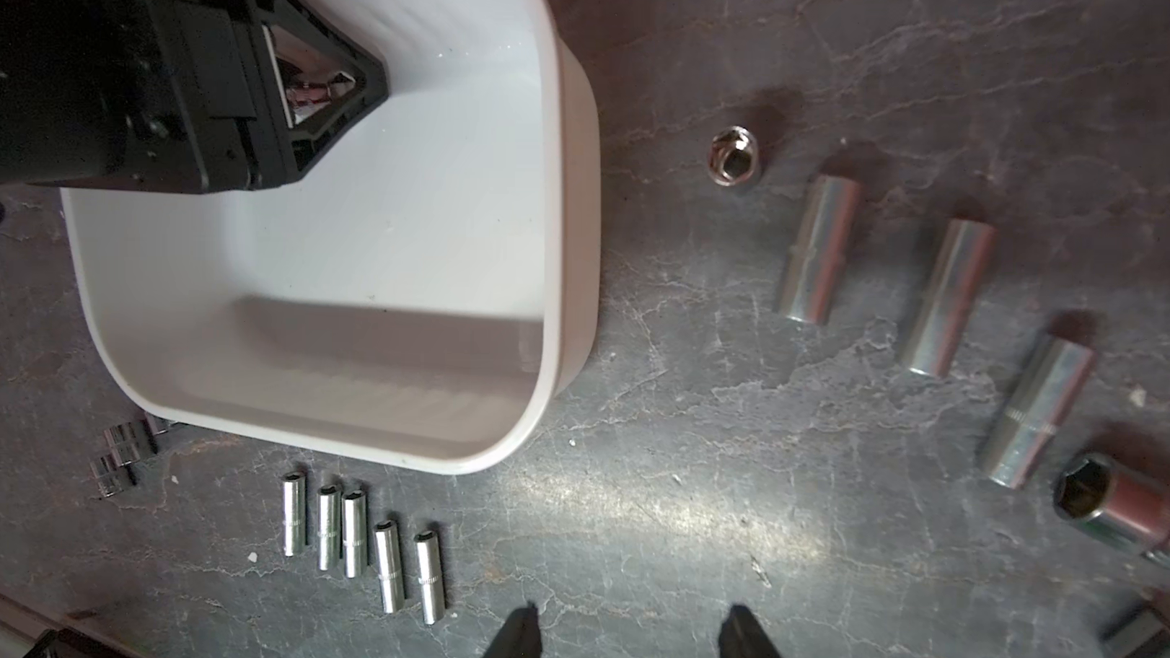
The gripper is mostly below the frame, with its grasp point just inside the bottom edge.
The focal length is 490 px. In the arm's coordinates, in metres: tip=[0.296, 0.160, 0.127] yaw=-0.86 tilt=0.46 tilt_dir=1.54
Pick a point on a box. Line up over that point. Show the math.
Box: at (561, 237)
Spot straight below the gripper: (723, 448)
Error right in the picture ≈ -0.040 m
Error up in the picture ≈ 0.076 m
Picture right, in the arm's axes = (cos(yaw), sin(yaw)) = (cos(-0.86), sin(-0.86)) = (0.652, -0.758)
Picture up, in the arm's axes = (-sin(yaw), cos(yaw)) = (0.758, 0.652)
Move = error right × picture right + error up × picture up = -0.040 × (0.652, -0.758) + 0.076 × (0.758, 0.652) = (0.032, 0.080) m
Target = tip + move = (0.296, 0.160) + (0.032, 0.080) = (0.328, 0.240) m
Length of the move = √(0.032² + 0.080²) = 0.086 m
Lined up already (within 0.02 m)? 0.086 ≥ 0.02, so no
